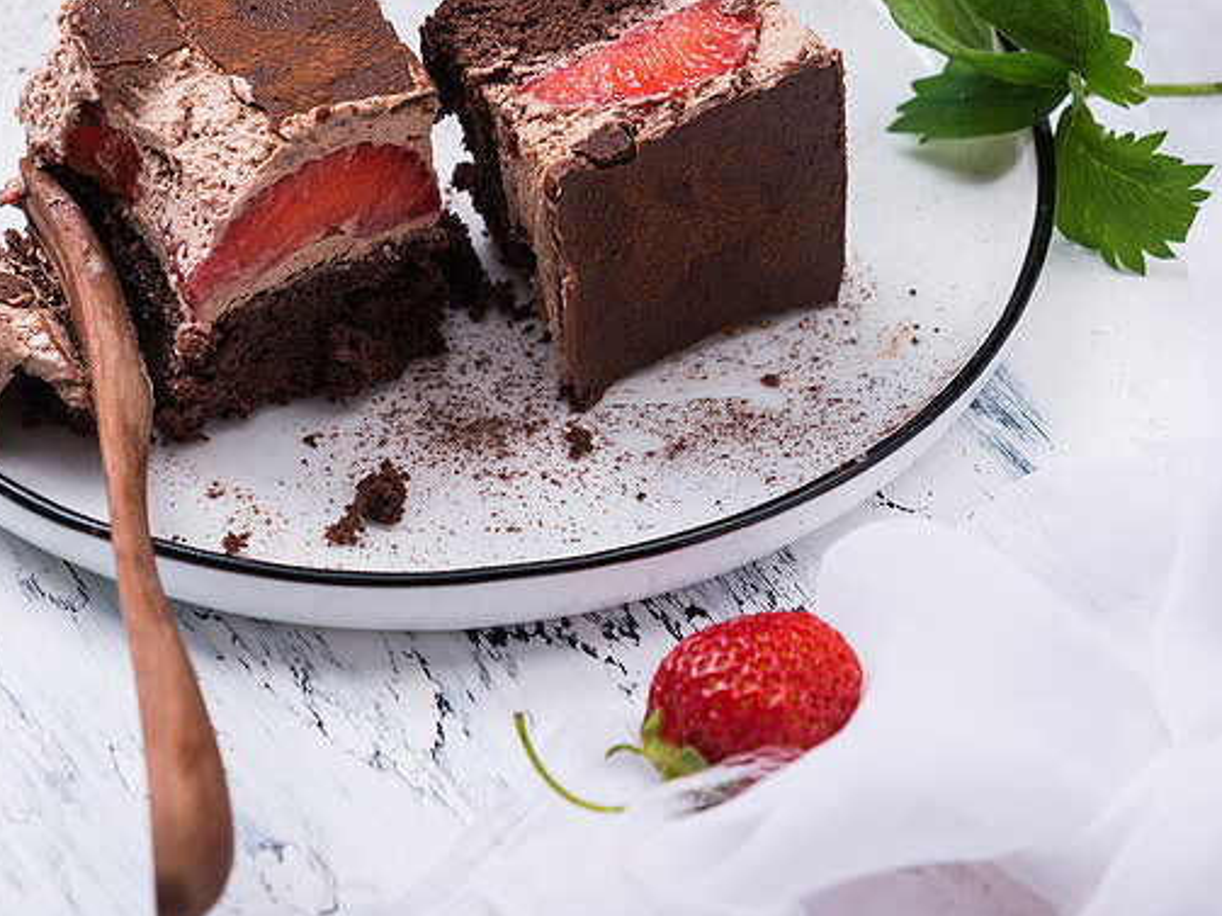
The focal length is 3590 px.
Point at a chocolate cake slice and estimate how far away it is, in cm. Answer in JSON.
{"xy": [256, 164], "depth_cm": 55.2}
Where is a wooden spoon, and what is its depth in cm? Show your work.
Location: (137, 574)
Edges: (42, 168), (202, 912)
Size in the image = √((202 − 42)² + (912 − 168)²) = 761 px
Real size ≈ 10.7 cm
Depth = focal length × real size / size in the image = 3590 × 10.7 / 761 = 50.5 cm
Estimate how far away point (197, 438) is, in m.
0.567
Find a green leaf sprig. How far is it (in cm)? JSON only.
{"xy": [1036, 59], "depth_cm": 59.1}
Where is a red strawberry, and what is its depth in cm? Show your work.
Location: (319, 212)
Edges: (188, 275), (426, 164)
Size in the image = √((426 − 188)² + (275 − 164)²) = 263 px
Real size ≈ 4.1 cm
Depth = focal length × real size / size in the image = 3590 × 4.1 / 263 = 56.0 cm
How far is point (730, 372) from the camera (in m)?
0.578
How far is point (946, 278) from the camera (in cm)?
59.1
